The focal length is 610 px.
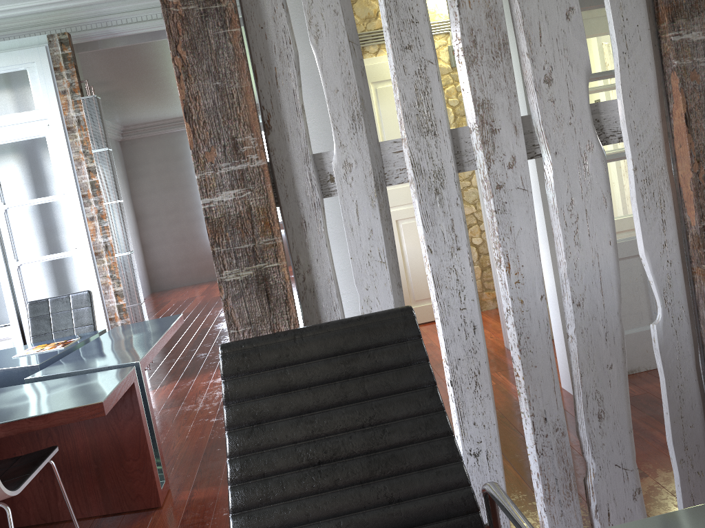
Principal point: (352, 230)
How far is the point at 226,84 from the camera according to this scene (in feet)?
4.92

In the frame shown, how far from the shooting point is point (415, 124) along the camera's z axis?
1596 millimetres

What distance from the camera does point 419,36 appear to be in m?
1.58

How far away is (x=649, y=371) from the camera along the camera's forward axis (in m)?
3.31

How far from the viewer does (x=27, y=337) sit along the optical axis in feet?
15.1

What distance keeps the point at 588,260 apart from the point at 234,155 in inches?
38.9

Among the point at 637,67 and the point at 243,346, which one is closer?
the point at 243,346

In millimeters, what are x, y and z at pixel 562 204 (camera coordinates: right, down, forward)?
(567, -69, 1648)

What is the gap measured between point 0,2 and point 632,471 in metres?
4.74

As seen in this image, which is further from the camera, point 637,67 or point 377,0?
point 377,0

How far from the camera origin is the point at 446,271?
1.63m

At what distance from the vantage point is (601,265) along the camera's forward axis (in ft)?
5.48

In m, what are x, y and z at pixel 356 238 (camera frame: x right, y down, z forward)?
(0.01, 0.02, 1.60)

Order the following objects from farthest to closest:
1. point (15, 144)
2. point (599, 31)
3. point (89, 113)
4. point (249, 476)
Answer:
point (15, 144) → point (89, 113) → point (599, 31) → point (249, 476)

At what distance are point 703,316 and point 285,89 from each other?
1306 millimetres

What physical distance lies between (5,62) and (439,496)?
4.58 m

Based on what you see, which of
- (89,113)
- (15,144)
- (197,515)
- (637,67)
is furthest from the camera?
(15,144)

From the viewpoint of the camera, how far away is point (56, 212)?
193 inches

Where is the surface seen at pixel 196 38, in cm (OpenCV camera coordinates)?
(-38, -47, 149)

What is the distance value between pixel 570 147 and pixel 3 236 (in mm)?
4319

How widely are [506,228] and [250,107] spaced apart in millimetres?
741

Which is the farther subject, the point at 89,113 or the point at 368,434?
the point at 89,113

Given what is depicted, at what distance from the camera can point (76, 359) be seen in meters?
3.19
